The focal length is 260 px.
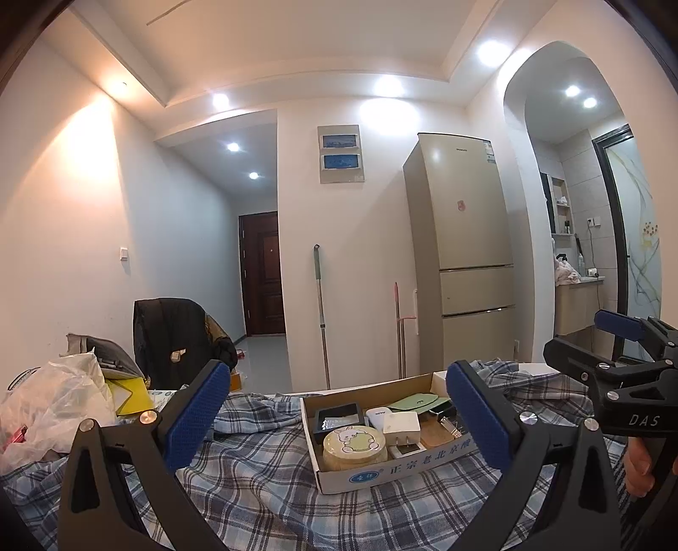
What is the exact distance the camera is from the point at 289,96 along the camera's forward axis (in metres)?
1.698

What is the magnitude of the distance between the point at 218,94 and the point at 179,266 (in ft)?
5.796

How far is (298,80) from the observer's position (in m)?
1.515

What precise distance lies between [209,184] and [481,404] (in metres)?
3.909

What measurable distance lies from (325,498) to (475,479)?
0.163 metres

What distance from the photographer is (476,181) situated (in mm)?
1290

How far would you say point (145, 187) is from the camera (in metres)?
1.737

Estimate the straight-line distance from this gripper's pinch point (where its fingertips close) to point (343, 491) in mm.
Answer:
194

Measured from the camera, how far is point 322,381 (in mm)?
1785

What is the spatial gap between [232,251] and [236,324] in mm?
1203

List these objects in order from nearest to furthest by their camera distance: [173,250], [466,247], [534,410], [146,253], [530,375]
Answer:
[534,410], [530,375], [466,247], [146,253], [173,250]

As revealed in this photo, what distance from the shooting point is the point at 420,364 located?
1749 mm

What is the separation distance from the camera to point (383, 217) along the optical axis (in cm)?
178.6

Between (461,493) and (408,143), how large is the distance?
6.964 ft

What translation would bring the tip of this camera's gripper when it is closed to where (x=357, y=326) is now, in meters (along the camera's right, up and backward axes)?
(0.129, -0.247, -1.653)

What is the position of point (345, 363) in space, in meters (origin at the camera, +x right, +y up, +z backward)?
(0.051, -0.544, -1.782)

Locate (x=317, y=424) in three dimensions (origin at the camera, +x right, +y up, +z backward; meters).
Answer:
(-0.029, -0.189, -0.319)

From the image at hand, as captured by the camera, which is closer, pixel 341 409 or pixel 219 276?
pixel 341 409

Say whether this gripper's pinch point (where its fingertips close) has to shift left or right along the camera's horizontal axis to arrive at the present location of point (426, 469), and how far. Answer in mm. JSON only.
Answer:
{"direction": "right", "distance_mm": 100}

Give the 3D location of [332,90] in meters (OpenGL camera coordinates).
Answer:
(-0.055, 1.591, -1.680)

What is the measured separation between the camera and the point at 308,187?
1.778 metres

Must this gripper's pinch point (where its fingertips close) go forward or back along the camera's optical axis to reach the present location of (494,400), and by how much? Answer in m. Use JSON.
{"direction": "back", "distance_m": 0.055}

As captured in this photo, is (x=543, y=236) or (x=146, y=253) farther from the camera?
(x=146, y=253)

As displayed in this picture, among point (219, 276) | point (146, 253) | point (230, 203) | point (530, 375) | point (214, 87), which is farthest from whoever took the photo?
point (230, 203)

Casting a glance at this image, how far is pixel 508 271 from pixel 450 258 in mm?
413

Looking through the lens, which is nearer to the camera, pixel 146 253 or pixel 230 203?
pixel 146 253

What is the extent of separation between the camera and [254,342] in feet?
12.892
